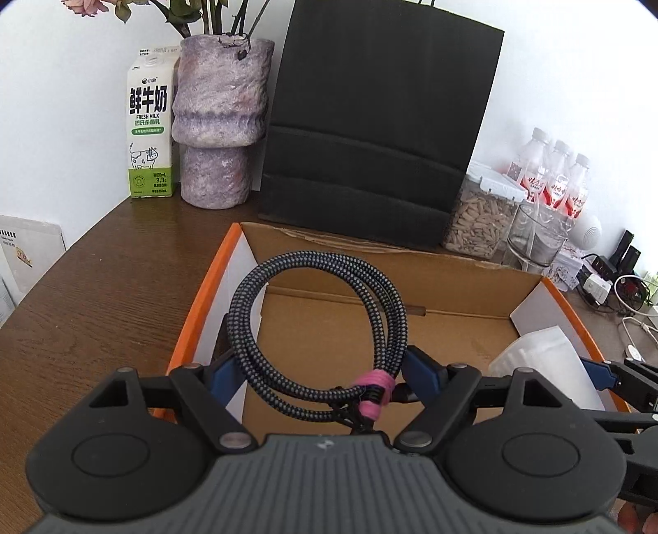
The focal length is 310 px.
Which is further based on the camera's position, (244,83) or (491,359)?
(244,83)

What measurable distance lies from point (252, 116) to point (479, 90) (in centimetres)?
28.4

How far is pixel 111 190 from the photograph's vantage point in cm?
49.9

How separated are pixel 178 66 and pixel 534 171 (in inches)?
22.08

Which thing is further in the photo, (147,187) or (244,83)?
(147,187)

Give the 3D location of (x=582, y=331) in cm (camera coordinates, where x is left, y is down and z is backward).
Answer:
(-24.7, 5.5, -21.7)

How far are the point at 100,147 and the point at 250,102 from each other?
0.372m

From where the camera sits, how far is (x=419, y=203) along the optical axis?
1.260ft

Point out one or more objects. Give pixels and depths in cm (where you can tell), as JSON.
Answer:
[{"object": "milk carton", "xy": [150, 123], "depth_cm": 34.4}, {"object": "open cardboard box", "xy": [452, 284], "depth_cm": 29.0}, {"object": "pouch", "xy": [543, 362]}, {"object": "coiled braided cable", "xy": [313, 316]}]

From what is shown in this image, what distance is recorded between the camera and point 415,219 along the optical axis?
1.299 feet

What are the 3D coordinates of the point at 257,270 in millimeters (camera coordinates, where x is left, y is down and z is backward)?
(33, -2, -143)

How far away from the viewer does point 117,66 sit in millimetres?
353

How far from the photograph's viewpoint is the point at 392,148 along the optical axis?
13.69 inches

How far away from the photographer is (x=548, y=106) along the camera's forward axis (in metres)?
0.368

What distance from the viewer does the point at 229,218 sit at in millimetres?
396

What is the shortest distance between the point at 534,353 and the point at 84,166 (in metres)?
0.760

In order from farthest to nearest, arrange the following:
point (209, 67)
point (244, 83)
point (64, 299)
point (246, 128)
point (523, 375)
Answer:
point (246, 128) > point (244, 83) > point (209, 67) > point (64, 299) > point (523, 375)

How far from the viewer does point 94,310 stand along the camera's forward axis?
226 mm
